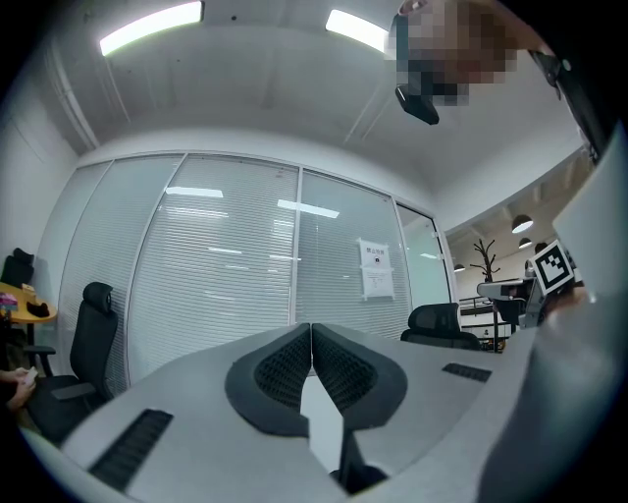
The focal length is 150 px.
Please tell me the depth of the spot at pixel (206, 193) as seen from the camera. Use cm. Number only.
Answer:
89.3
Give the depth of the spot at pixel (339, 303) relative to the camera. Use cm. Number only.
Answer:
95.2
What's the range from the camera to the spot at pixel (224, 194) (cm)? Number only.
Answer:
93.6
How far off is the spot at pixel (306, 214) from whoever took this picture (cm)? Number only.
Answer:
108.9
